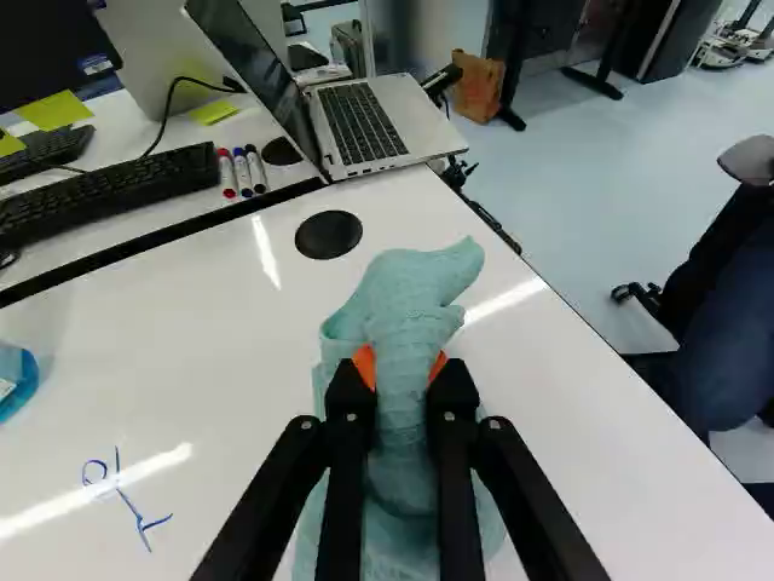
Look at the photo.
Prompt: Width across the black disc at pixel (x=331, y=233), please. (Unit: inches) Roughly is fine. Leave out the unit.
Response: 3

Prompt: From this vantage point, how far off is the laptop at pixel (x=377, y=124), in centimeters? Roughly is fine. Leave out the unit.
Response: 49

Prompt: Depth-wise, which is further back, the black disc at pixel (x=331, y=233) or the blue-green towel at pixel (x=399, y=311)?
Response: black disc

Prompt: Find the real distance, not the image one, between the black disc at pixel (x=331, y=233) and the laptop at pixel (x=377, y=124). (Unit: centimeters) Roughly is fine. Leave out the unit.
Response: 25

